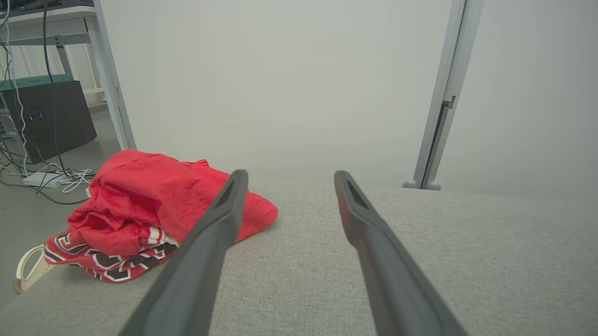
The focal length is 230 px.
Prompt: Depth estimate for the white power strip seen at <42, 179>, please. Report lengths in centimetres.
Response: 119.6 centimetres.

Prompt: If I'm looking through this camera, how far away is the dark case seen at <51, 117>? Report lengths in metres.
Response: 1.367 metres.

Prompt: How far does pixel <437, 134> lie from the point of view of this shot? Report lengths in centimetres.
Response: 66.4 centimetres.

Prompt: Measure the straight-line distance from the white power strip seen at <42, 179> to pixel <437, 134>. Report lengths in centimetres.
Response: 191.7 centimetres.

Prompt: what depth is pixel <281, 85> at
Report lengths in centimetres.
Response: 66.5 centimetres.

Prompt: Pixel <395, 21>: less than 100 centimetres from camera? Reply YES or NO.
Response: YES.

